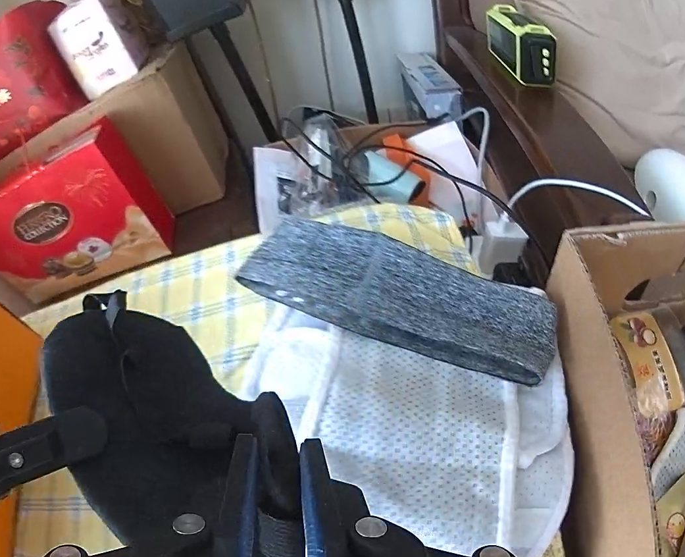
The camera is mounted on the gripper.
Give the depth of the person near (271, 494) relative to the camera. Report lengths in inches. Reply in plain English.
This photo doesn't show any person.
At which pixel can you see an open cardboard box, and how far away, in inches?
(602, 399), 6.6 inches
